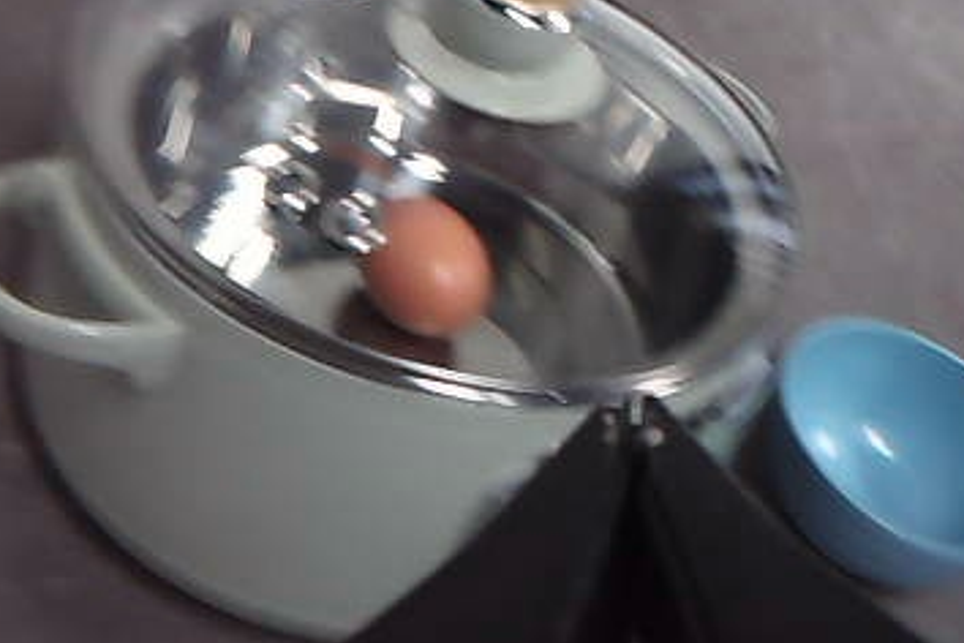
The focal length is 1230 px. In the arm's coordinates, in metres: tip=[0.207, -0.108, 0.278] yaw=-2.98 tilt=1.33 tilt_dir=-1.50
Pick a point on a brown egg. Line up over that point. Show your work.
Brown egg: at (431, 265)
Going straight down, the gripper lands: below the picture
Gap right in the picture ≈ -0.008 m
Gap up in the picture ≈ 0.249 m
Picture right, in the arm's axes = (cos(yaw), sin(yaw)) = (cos(-2.98), sin(-2.98)) = (-0.987, -0.161)
Picture up, in the arm's axes = (-sin(yaw), cos(yaw)) = (0.161, -0.987)
Move = gap right × picture right + gap up × picture up = -0.008 × (-0.987, -0.161) + 0.249 × (0.161, -0.987) = (0.048, -0.244) m
Target = tip + move = (0.207, -0.108) + (0.048, -0.244) = (0.255, -0.352) m
Length of the move = √(0.048² + (-0.244)²) = 0.249 m
Lined up before moving (within 0.02 m)? 0.249 ≥ 0.02, so no
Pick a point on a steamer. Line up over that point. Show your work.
Steamer: at (257, 434)
Going straight down, the gripper lands: below the picture
Gap right in the picture ≈ -0.046 m
Gap up in the picture ≈ 0.137 m
Picture right, in the arm's axes = (cos(yaw), sin(yaw)) = (cos(-2.98), sin(-2.98)) = (-0.987, -0.161)
Picture up, in the arm's axes = (-sin(yaw), cos(yaw)) = (0.161, -0.987)
Move = gap right × picture right + gap up × picture up = -0.046 × (-0.987, -0.161) + 0.137 × (0.161, -0.987) = (0.067, -0.128) m
Target = tip + move = (0.207, -0.108) + (0.067, -0.128) = (0.274, -0.236) m
Length of the move = √(0.067² + (-0.128)²) = 0.144 m
Lined up before moving (within 0.02 m)? 0.144 ≥ 0.02, so no
